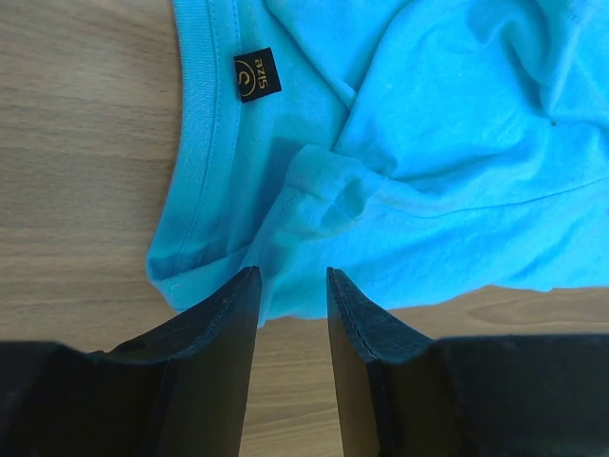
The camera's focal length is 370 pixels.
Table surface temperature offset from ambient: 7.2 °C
Camera-to-point (178, 158) range? Tell me briefly.
=> It's roughly 150 mm from the lens.
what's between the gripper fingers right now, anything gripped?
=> nothing gripped
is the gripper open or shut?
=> open
What depth would a depth sensor at the camera report for the small black cloth label seen at (258, 75)? Tell me briefly.
=> 141 mm or so.
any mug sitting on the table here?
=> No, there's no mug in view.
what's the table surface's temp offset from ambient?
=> It's 7.2 °C.
